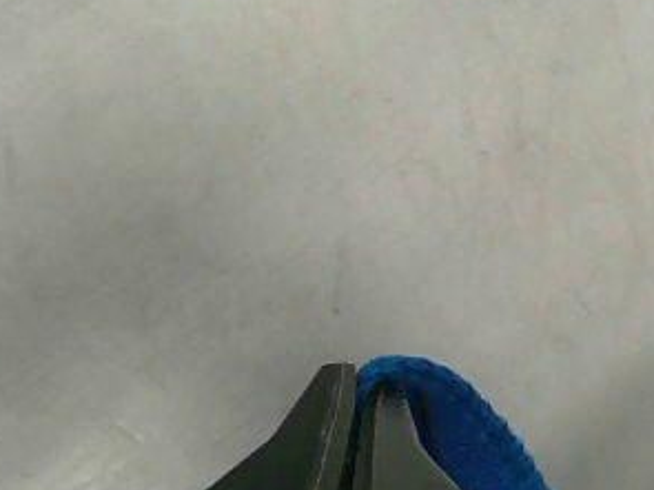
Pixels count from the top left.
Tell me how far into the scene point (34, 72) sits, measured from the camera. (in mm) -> approx. 235 millimetres
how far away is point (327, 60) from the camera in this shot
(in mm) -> approx. 272 millimetres
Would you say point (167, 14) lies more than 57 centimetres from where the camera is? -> nope
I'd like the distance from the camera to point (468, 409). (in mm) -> approx. 168 millimetres
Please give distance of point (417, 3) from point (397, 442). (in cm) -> approx. 20.8 centimetres
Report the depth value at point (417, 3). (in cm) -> approx. 28.6 centimetres
